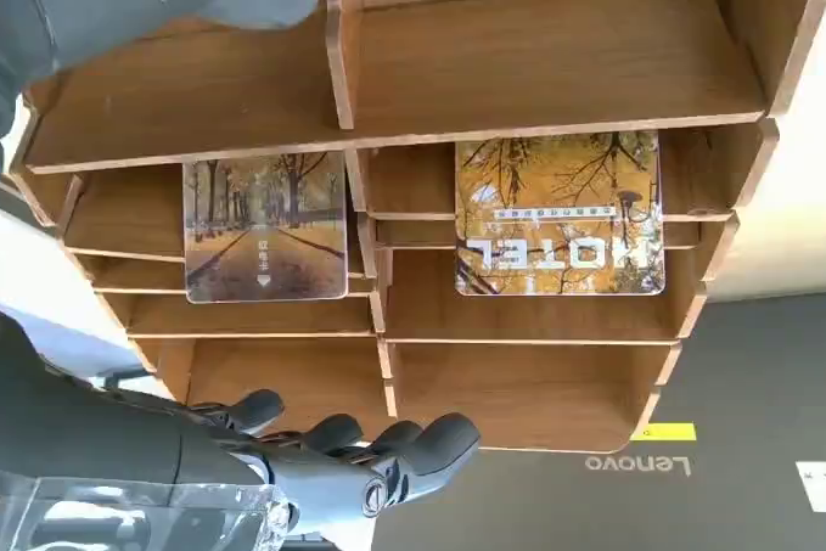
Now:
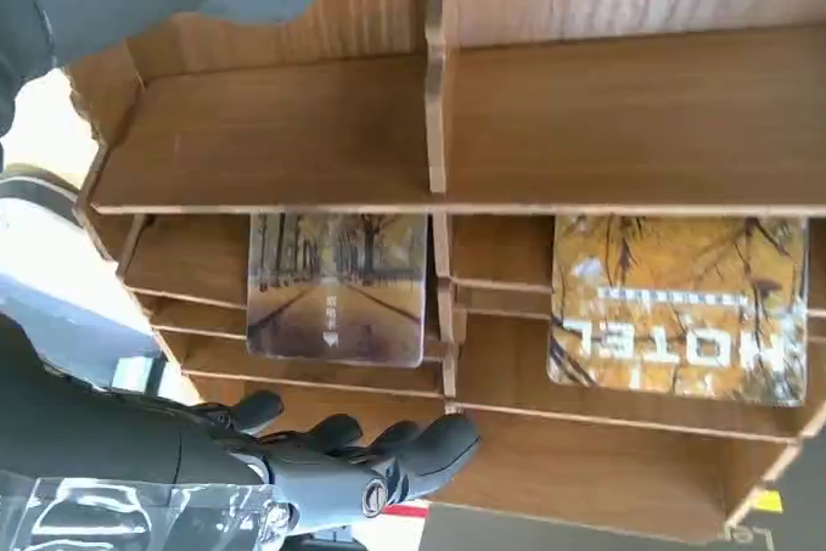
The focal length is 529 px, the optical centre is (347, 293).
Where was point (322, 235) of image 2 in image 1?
[251, 186]
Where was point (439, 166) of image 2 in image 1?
[345, 104]
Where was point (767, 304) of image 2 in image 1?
[631, 212]
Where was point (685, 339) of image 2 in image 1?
[568, 248]
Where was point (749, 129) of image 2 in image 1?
[604, 62]
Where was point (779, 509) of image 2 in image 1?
[693, 437]
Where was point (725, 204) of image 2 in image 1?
[585, 123]
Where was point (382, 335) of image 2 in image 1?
[310, 272]
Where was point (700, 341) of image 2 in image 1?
[580, 248]
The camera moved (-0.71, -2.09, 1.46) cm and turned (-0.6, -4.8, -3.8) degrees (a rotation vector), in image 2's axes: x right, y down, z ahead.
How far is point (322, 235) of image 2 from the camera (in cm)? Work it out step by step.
Match in image 1: (251, 186)
Lens distortion: small
Without the rotation = (251, 186) rotated by (0.6, 4.8, 3.8) degrees = (303, 177)
Parallax in y = 177 − 235 = -58 px
Pixels from centre = 177 − 293 = -116 px
Depth = (focal length × move down − pixels from centre × move ahead) / parallax = (529 × (-2.09) − (-116) × 1.46) / (-58) = (-1105.61 − (-169.36)) / (-58) = -936.25 / (-58) = 16.1 cm
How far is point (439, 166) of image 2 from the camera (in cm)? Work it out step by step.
Match in image 1: (345, 104)
Lens distortion: small
Without the rotation = (345, 104) rotated by (0.6, 4.8, 3.8) degrees = (402, 99)
Parallax in y = 99 − 166 = -67 px
Pixels from centre = 99 − 293 = -194 px
Depth = (focal length × move down − pixels from centre × move ahead) / parallax = (529 × (-2.09) − (-194) × 1.46) / (-67) = (-1105.61 − (-283.24)) / (-67) = -822.37 / (-67) = 12.3 cm
